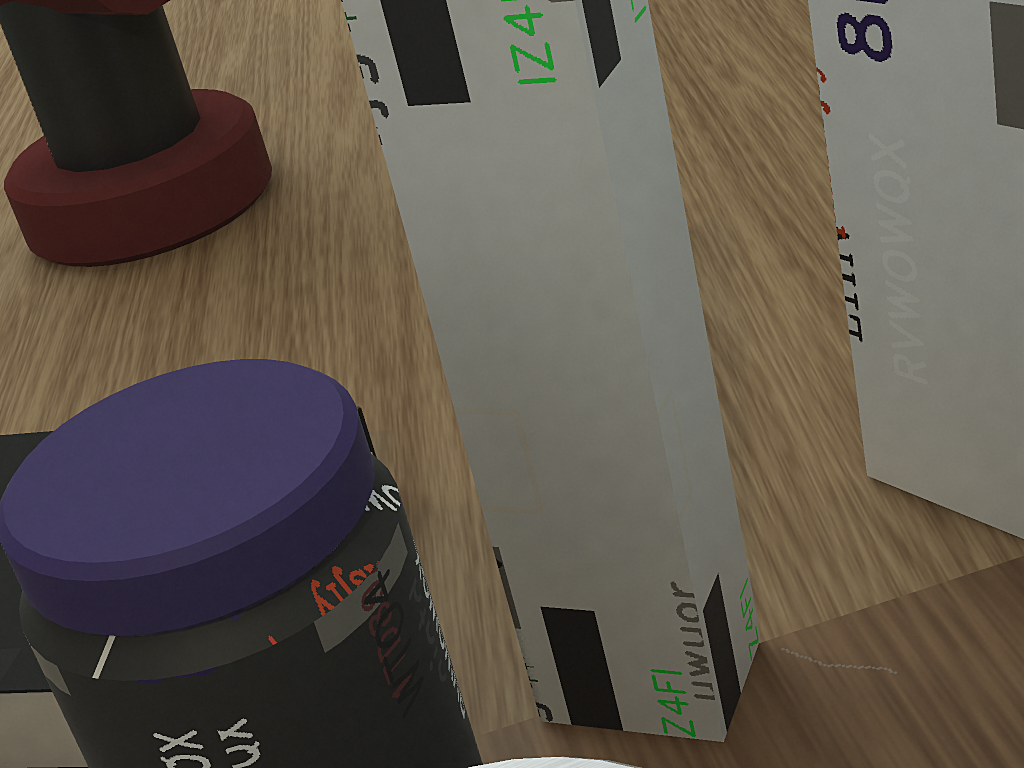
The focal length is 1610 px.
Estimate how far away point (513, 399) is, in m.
0.334
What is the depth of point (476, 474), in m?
0.350
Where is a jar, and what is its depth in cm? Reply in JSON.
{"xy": [230, 581], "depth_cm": 24.9}
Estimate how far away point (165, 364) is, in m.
0.592
